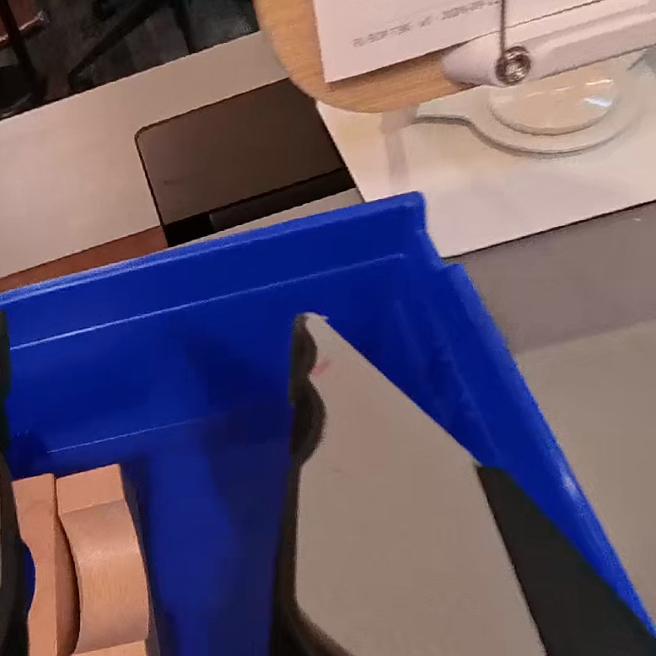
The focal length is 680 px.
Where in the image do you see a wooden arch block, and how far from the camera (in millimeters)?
[114, 594], 258 millimeters

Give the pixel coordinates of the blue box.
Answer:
(219, 330)

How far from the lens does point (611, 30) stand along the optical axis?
263 mm

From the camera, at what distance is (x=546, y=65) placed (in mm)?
262

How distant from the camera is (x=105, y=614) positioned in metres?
0.25

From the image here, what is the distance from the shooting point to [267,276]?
268 mm
